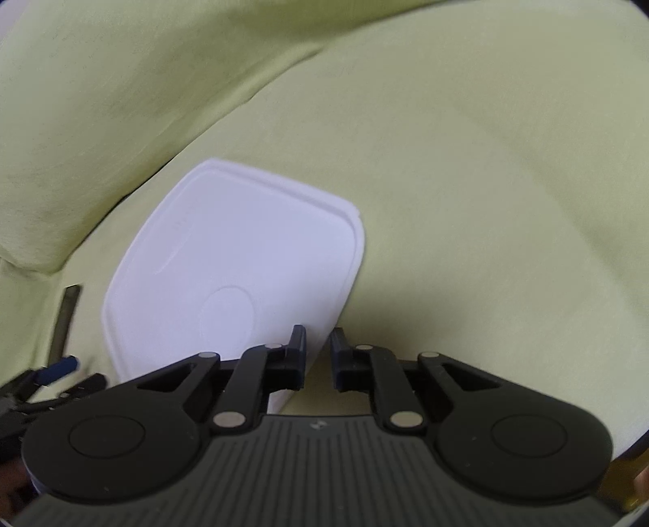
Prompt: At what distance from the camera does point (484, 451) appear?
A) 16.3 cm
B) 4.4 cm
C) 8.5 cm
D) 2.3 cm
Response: B)

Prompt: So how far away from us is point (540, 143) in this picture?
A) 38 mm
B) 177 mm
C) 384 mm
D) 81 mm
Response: B)

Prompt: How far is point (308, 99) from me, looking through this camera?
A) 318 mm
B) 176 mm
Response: A)

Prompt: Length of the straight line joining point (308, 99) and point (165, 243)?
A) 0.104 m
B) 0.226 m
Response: B)

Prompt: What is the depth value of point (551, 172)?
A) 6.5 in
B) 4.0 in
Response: A)

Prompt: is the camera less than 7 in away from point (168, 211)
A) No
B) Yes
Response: A)

